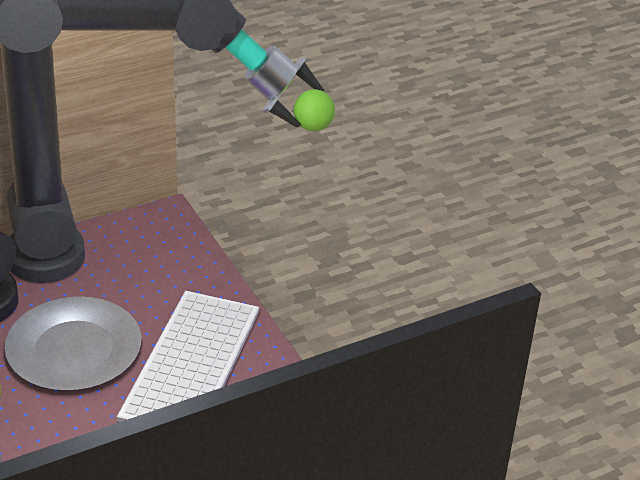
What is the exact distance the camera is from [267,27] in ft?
15.701

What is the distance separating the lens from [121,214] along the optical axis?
96.71 inches

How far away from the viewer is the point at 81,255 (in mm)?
2328

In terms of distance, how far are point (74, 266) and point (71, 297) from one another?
0.253ft

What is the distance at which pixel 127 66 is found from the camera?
2348 millimetres

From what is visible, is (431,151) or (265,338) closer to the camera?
(265,338)

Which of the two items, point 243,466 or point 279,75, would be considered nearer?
point 243,466

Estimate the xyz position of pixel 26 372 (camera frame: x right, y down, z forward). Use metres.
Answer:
(-0.455, 0.205, 2.123)

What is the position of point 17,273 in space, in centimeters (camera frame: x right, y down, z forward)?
(-50.9, 5.6, 230.4)

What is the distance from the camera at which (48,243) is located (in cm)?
226.5

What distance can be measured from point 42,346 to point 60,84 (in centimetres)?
44.8

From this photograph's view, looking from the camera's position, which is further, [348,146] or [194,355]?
[348,146]

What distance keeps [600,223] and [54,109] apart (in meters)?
2.240

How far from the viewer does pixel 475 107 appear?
4.452m

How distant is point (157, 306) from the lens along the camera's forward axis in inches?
89.46

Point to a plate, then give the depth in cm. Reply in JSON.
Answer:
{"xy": [73, 343], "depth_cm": 219.1}

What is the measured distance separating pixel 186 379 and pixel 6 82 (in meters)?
0.534

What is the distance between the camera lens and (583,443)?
333.5 cm
